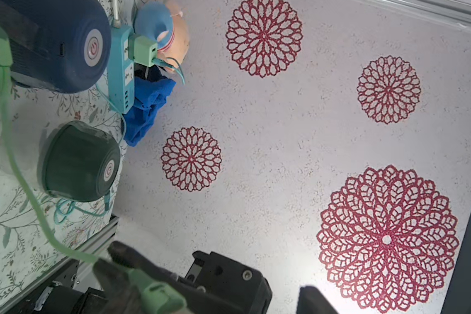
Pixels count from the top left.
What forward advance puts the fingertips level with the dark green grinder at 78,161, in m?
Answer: 0.197 m
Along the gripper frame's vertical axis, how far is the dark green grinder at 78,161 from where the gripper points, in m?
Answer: 0.066 m down
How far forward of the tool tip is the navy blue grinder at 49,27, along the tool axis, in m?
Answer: 0.147 m
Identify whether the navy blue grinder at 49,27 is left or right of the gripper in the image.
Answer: left
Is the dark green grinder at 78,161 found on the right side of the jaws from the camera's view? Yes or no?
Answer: no
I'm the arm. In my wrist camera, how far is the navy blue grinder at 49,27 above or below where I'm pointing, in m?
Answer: 0.066 m up
